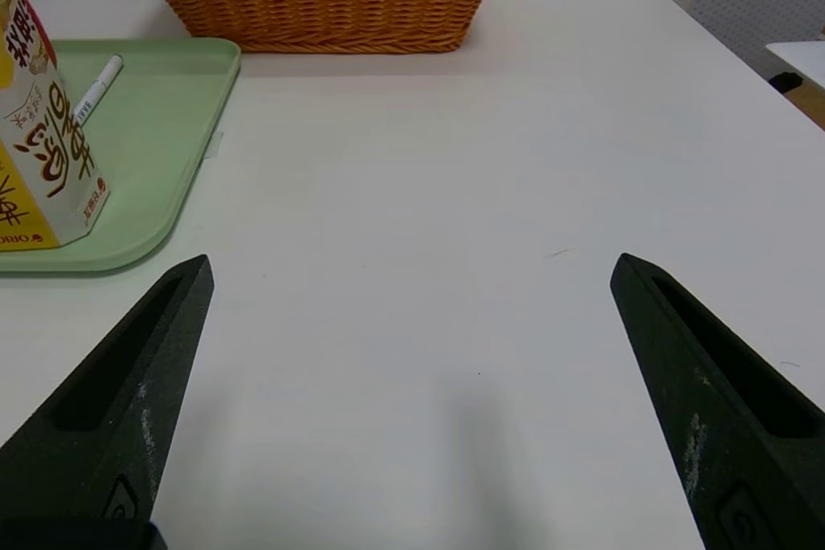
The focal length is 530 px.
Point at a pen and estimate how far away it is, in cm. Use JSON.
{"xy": [115, 63], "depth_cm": 40.8}
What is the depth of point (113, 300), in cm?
24.2
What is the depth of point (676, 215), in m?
0.285
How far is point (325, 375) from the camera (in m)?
0.211
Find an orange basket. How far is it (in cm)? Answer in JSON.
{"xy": [398, 27], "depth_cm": 41.8}
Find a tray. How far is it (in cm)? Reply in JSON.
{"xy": [151, 123], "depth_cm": 35.6}
